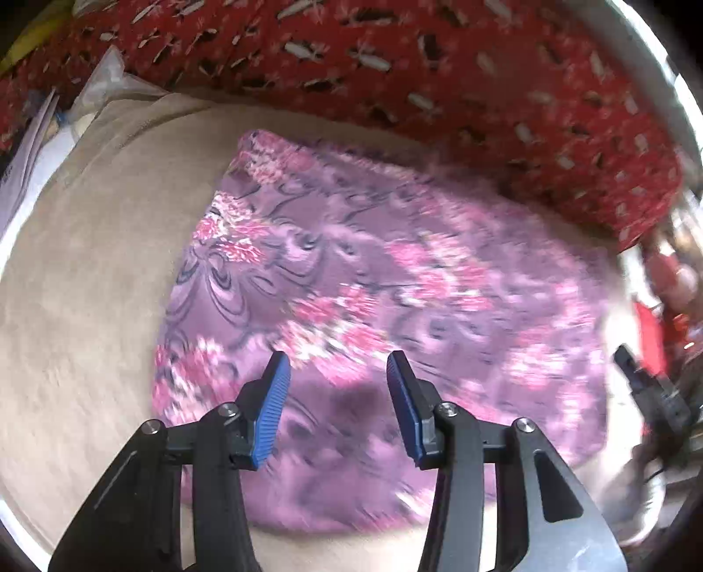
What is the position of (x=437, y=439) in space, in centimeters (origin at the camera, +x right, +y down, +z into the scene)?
(2.8, 4.5, 6.8)

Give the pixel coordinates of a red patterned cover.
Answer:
(483,88)

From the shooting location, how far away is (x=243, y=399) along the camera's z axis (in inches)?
3.29

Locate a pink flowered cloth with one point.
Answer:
(374,308)

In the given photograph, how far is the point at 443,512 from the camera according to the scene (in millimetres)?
41

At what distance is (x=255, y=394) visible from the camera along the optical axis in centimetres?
8.8

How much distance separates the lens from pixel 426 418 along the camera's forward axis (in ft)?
0.24

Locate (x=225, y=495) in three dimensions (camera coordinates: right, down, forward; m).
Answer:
(-0.026, 0.047, 0.044)

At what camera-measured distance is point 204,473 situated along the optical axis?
0.05m

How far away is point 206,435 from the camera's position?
0.06 m

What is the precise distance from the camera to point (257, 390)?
0.09m

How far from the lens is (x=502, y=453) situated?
6.3cm

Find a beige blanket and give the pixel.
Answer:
(88, 308)
